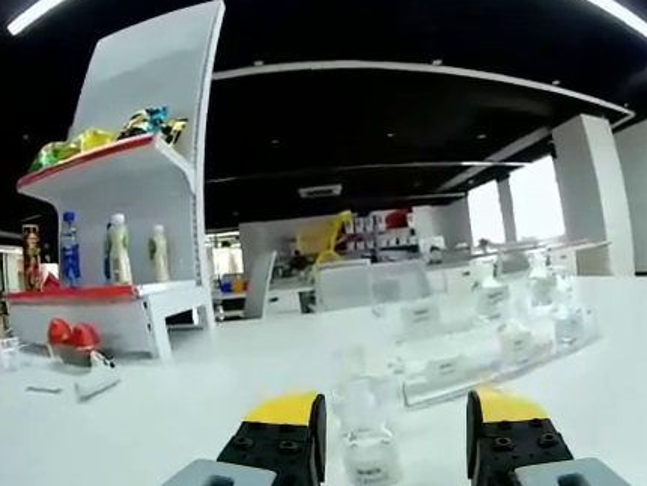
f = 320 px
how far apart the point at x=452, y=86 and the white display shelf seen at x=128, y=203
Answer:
About 3.42m apart.
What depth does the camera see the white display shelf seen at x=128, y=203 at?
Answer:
Estimated at 0.94m.
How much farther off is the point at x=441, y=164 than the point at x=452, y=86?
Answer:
Close to 1.98m.
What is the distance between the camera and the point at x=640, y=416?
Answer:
Somewhere near 0.14m.
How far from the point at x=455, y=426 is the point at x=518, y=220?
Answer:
Roughly 5.91m in a straight line.
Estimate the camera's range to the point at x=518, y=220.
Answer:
5.04m.
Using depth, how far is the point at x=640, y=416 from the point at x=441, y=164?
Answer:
Approximately 5.43m.
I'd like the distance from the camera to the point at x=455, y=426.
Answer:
0.26m or so.
